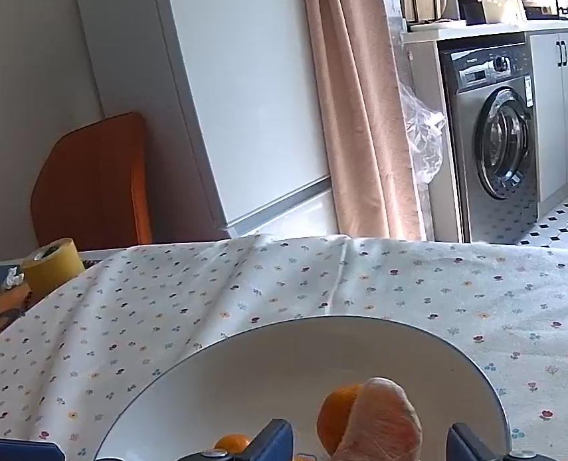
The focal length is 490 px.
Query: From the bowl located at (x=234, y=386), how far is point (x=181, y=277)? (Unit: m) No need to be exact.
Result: Straight line: 0.25 m.
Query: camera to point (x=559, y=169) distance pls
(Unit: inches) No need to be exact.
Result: 83 in from the camera.
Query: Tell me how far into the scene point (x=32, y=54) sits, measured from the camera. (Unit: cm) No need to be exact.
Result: It's 125 cm away.
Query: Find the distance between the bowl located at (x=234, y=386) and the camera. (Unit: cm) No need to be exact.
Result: About 29 cm.
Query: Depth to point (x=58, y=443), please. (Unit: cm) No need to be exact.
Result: 30 cm from the camera.
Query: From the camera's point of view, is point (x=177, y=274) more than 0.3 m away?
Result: yes
